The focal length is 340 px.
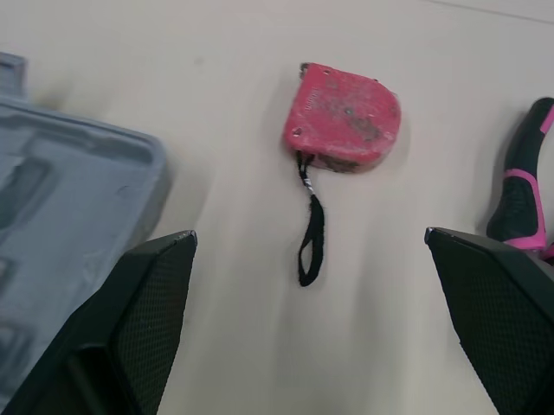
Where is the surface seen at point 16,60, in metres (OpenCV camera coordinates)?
(-0.123, -0.069, 0.155)

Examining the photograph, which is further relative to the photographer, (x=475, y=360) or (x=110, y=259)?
(x=110, y=259)

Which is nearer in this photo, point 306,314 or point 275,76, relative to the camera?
point 306,314

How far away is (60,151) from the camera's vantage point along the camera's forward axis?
0.165 metres

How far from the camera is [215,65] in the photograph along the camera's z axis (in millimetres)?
212

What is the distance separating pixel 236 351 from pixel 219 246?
1.80 inches

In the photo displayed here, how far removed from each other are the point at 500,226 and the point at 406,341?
0.236 ft

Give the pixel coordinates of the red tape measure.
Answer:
[343,116]

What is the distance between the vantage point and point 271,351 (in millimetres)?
139

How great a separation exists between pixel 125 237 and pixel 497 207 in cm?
17.6

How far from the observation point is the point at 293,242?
0.160 meters

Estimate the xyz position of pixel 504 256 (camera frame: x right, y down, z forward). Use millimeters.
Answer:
(47, 10, 71)

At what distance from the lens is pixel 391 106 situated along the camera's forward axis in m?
0.180

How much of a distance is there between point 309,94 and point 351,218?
2.77 inches

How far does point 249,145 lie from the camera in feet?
0.603

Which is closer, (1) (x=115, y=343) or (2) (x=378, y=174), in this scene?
(1) (x=115, y=343)

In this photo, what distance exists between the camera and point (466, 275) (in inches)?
3.21

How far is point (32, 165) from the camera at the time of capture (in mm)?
157
